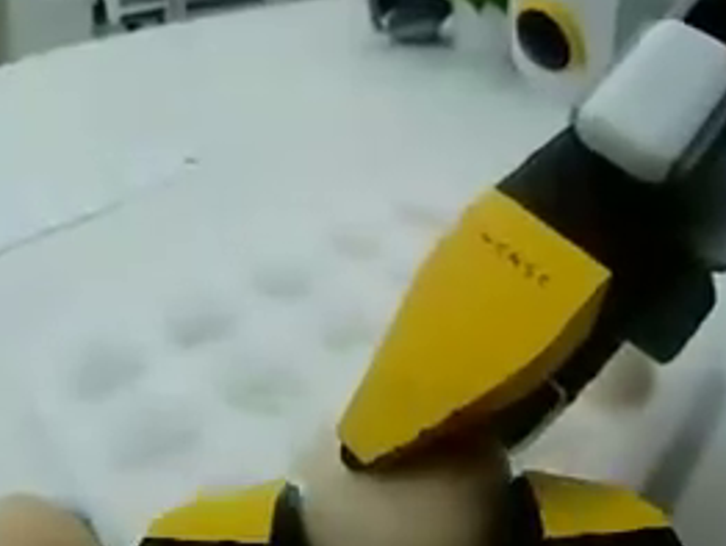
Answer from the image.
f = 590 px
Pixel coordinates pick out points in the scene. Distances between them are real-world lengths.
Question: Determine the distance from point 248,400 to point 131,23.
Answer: 2699 mm

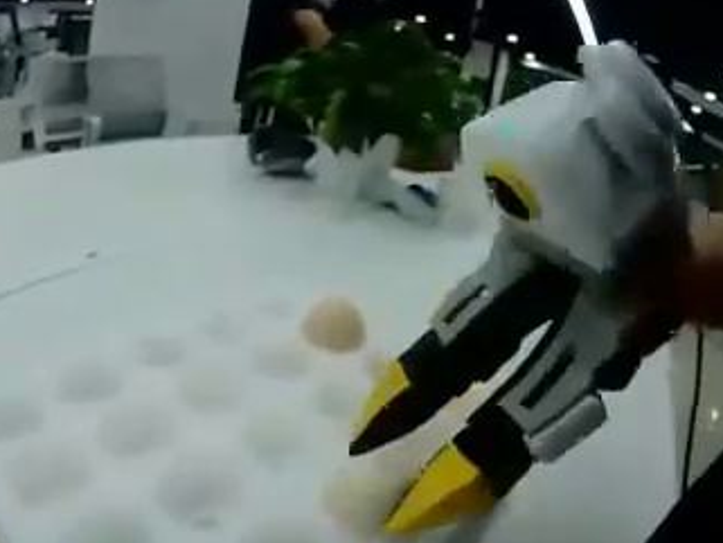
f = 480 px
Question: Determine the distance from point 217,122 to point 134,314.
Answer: 2546 mm

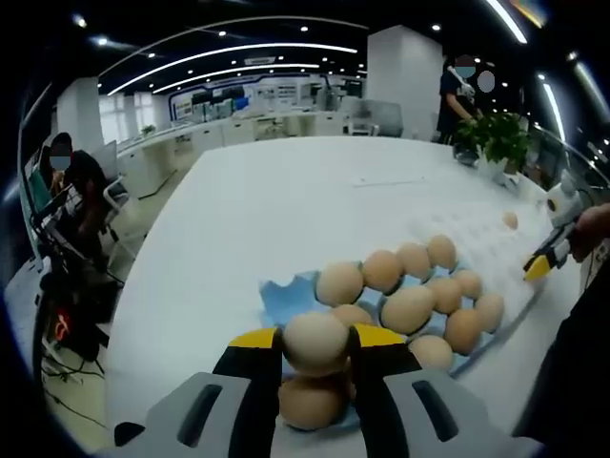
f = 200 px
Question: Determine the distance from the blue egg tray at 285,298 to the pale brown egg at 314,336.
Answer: 102 mm

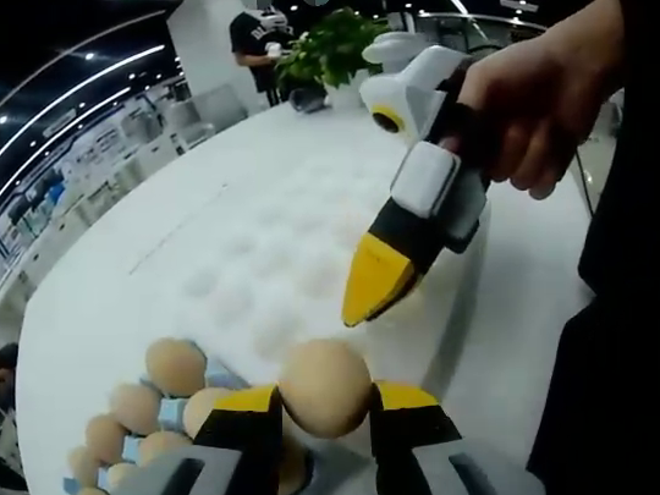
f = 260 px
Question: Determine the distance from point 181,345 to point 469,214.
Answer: 191 mm

